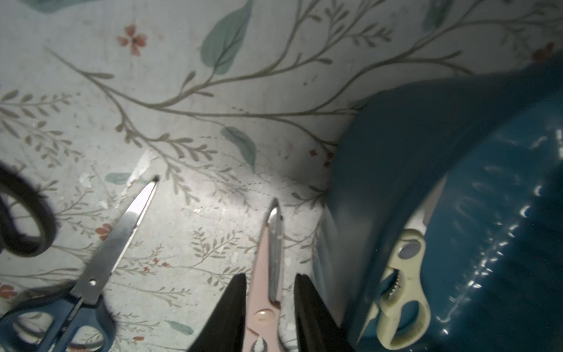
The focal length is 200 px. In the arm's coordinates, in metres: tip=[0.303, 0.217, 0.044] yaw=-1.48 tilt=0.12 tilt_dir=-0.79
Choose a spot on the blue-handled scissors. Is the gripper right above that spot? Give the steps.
Blue-handled scissors: pixel (75, 308)
Going straight down, the gripper lands at: (269, 232)
Offset right in the image ~ -0.130 m
Offset up in the image ~ -0.046 m
Image right, in the arm's axes = (cos(yaw), sin(yaw)) = (cos(-1.48), sin(-1.48)) = (0.091, -0.996)
Image up, in the arm's axes = (-sin(yaw), cos(yaw)) = (0.996, 0.091)
Move = offset right * image right + offset up * image up = -0.130 * (0.091, -0.996) + (-0.046) * (0.996, 0.091) = (-0.058, 0.125) m
Goal = tip + move = (0.303, 0.217) + (-0.058, 0.125) = (0.245, 0.342) m
Length of the move = sqrt((-0.058)**2 + 0.125**2) = 0.138 m
Lined up (within 0.02 m)? 0.138 >= 0.02, so no
